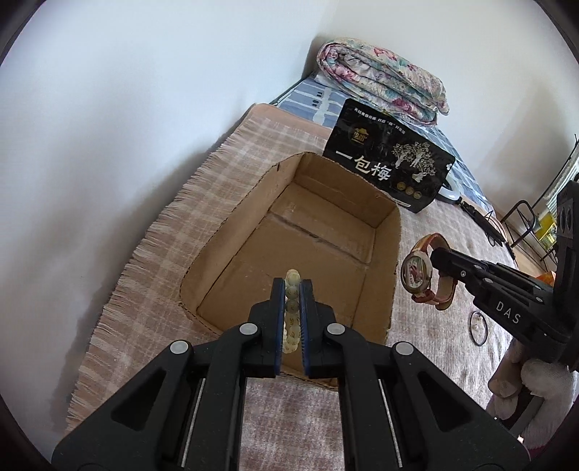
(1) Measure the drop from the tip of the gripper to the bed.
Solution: 10.7 cm
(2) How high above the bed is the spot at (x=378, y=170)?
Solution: 4.2 cm
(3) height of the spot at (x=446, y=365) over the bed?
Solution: 0.0 cm
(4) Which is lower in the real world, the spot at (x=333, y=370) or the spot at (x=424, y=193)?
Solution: The spot at (x=424, y=193)
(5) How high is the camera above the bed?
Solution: 22.7 cm
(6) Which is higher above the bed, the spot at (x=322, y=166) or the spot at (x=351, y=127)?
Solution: The spot at (x=351, y=127)
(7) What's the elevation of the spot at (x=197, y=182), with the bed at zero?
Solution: 0.0 cm
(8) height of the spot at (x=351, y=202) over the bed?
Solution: 2.2 cm
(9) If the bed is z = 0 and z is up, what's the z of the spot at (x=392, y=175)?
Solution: 4.6 cm
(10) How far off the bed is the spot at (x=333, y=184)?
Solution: 3.3 cm
